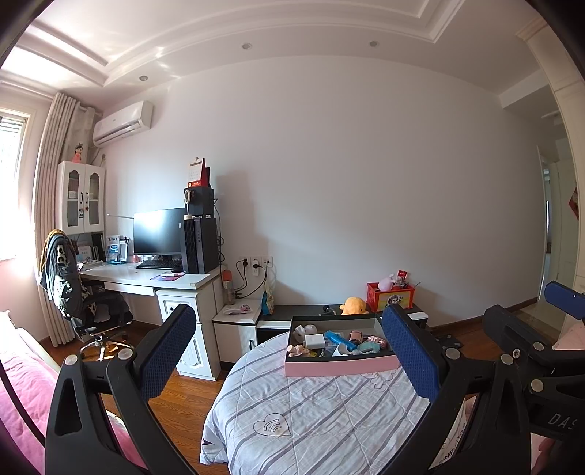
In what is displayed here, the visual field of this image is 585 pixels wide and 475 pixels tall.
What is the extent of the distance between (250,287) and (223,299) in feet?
0.748

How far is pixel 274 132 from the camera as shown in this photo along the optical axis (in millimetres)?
1628

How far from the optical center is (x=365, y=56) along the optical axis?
1483mm

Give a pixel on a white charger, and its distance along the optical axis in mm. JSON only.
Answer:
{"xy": [315, 341], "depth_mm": 546}

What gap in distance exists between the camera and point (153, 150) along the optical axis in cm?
171.3

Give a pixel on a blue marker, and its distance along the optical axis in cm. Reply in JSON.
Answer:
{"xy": [339, 338], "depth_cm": 54.2}

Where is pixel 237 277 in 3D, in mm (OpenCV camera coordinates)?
(-383, 289, 1697)

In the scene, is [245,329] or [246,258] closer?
[245,329]

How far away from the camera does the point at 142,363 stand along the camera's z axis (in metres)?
0.062

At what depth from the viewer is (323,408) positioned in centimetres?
34.5

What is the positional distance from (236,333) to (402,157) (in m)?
1.814

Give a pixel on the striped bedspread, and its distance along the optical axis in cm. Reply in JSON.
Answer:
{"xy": [311, 413], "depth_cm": 33.7}

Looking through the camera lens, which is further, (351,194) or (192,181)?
(351,194)

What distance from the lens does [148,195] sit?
1.742m

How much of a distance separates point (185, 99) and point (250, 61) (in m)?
0.701

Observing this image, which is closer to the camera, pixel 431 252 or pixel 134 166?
pixel 431 252

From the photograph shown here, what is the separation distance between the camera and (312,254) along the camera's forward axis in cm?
167.1

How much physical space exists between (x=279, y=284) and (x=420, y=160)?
1.549 m

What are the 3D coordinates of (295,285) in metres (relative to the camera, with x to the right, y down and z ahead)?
(0.065, 0.347, 1.696)

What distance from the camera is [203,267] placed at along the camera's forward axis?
1.399 metres
